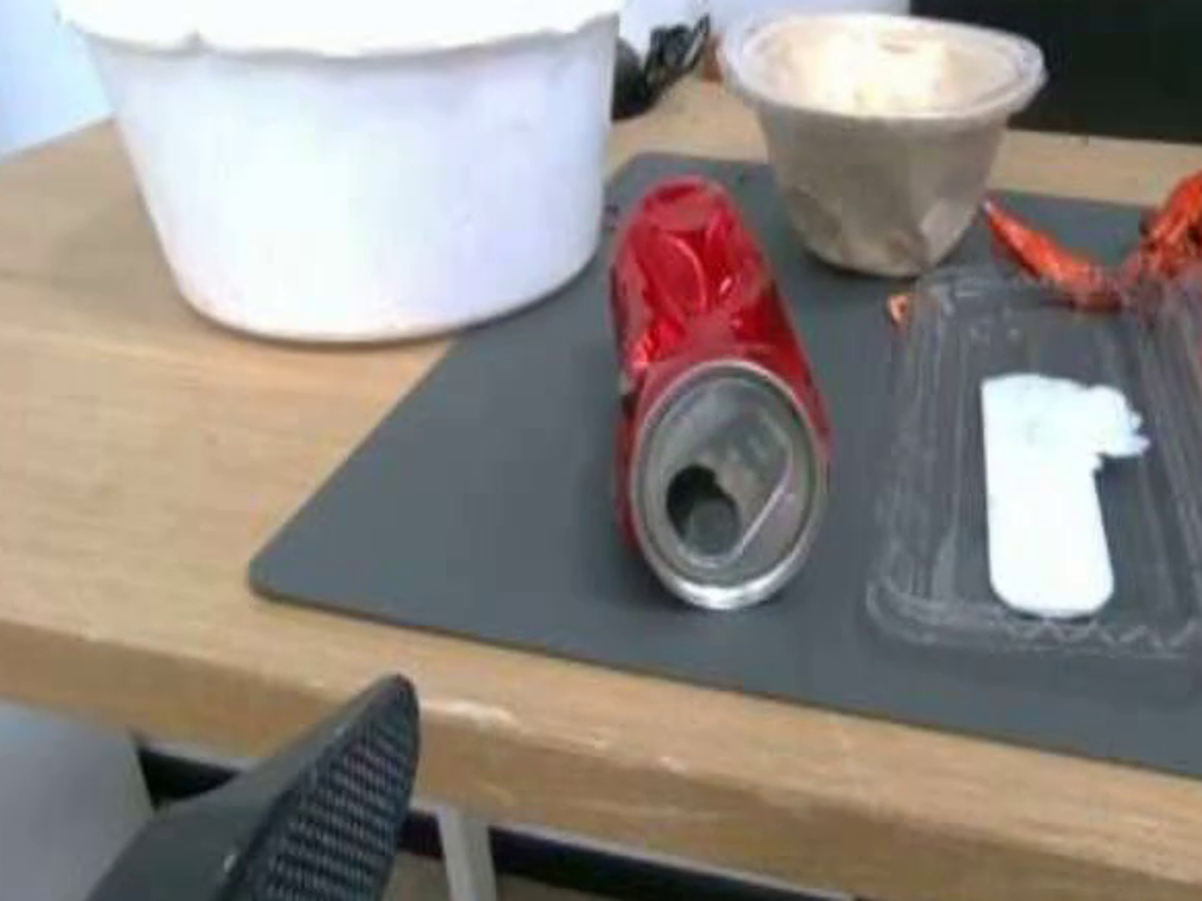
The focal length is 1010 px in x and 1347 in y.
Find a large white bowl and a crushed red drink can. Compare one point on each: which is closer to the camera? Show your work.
Large white bowl: at (363, 130), depth ≈ 35.7 cm
Crushed red drink can: at (725, 439), depth ≈ 26.8 cm
Comparison: 26.8 < 35.7
Closer to the camera: crushed red drink can
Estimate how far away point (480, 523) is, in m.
0.313
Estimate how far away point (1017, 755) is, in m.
0.243
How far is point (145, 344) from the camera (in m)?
0.407
